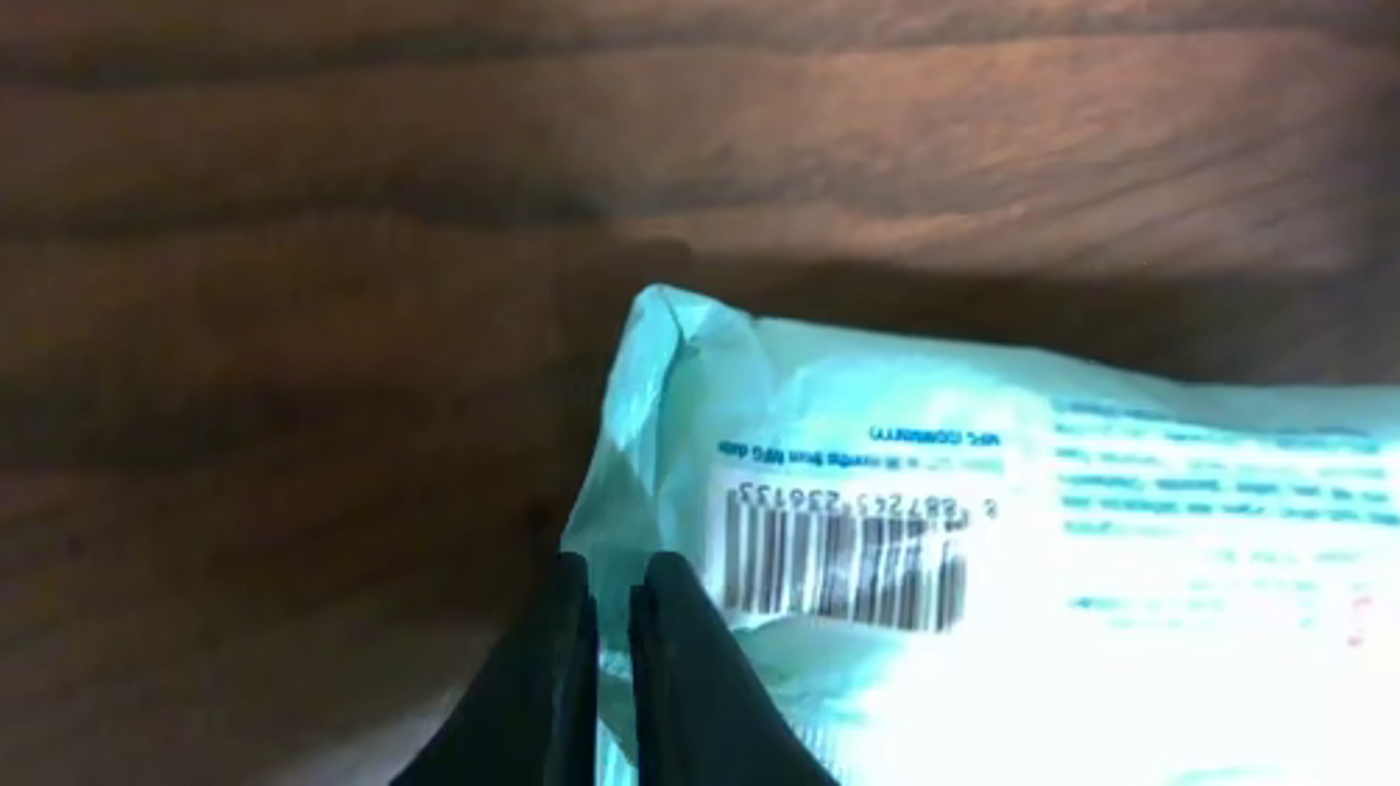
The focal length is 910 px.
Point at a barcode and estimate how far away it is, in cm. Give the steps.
Position in the image: (868, 572)
Edge pixels: (725, 549), (966, 577)
Apparent span = √((966 - 725)² + (577 - 549)²) = 243 px
True span ≈ 2.4 cm
Depth = focal length × true span / apparent span = 910 × 2.4 / 243 = 9.0 cm
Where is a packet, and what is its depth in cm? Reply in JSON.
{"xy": [1075, 572], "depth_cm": 9.1}
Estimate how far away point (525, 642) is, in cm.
7.5
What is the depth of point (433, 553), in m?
0.093
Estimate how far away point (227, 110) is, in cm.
8.3
